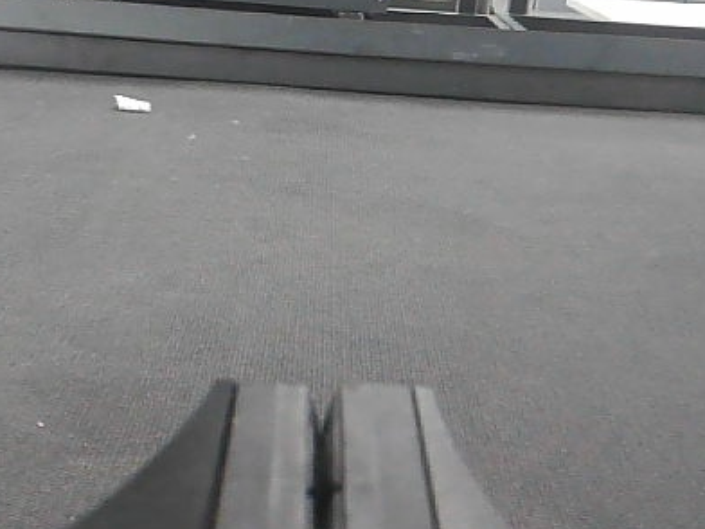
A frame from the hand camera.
1. Depth of the small white scrap at pixel column 130, row 105 from the viewer?
Estimated at 819 mm.
2. Can you estimate how far the point at column 337, row 67 is from the small white scrap at pixel column 130, row 105?
Around 242 mm, point to point.
3. Does the point at column 81, row 457 or the point at column 540, row 295 sit farther from the camera?
The more distant is the point at column 540, row 295.
4. camera to the point at column 38, row 247 distance pls
I'd say 513 mm.
